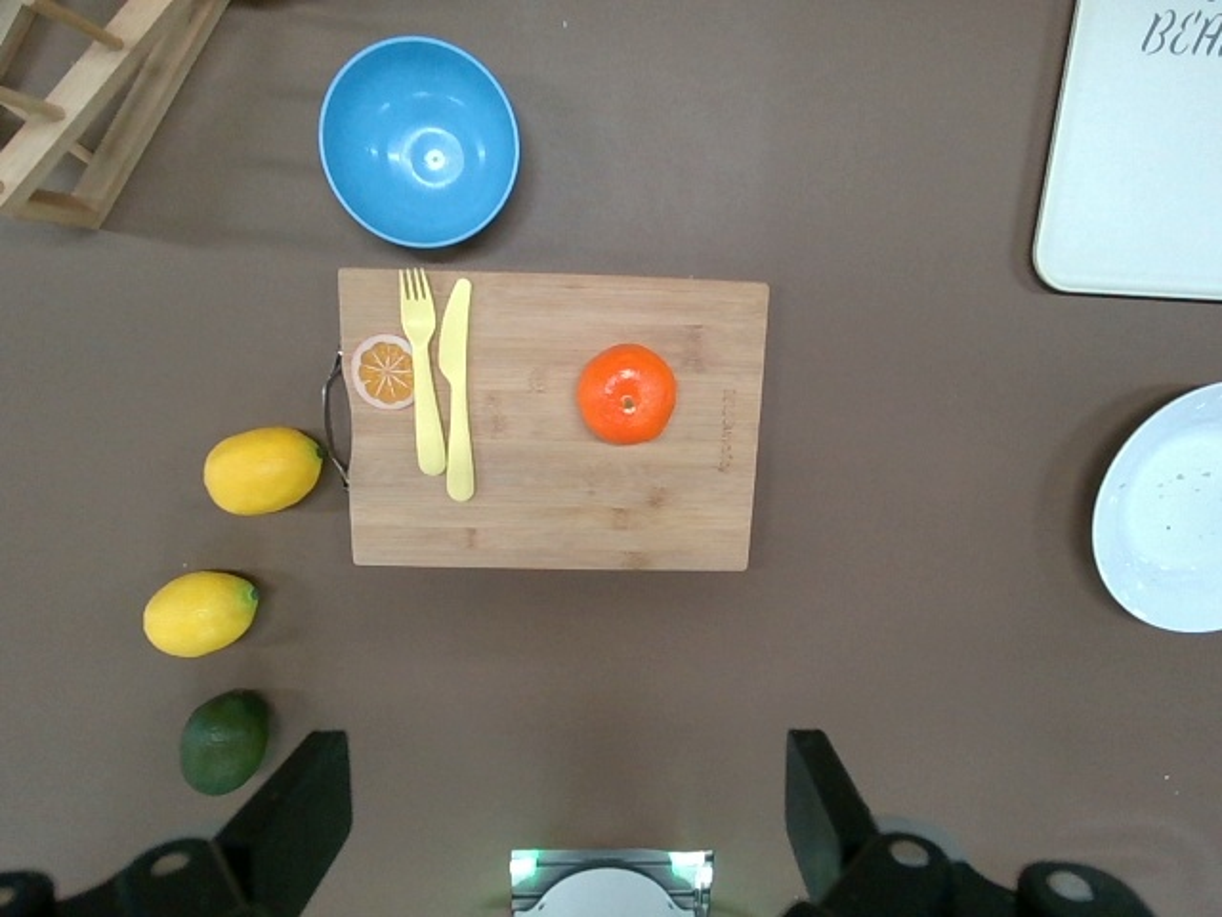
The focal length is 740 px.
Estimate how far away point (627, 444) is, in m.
0.557
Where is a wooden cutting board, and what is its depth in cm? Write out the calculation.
Location: (566, 501)
Edges: (351, 416), (758, 423)
Size in pixels = sqrt((758 - 351)^2 + (423 - 416)^2) = 407 px
Actual size: about 32.3 cm
Depth = focal length * actual size / size in pixels = 740 * 32.3 / 407 = 58.7 cm
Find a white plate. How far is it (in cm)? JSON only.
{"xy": [1156, 533], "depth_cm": 65.2}
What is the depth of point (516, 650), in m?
0.644
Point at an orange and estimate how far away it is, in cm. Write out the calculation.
Location: (625, 386)
Edges: (627, 344), (627, 444)
Size in pixels = 444 - 344 = 100 px
Actual size: about 7.3 cm
Depth = focal length * actual size / size in pixels = 740 * 7.3 / 100 = 54.0 cm
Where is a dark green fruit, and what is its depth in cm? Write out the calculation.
Location: (222, 746)
Edges: (225, 694), (225, 791)
Size in pixels = 791 - 694 = 97 px
Actual size: about 7.7 cm
Depth = focal length * actual size / size in pixels = 740 * 7.7 / 97 = 58.7 cm
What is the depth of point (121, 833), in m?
0.666
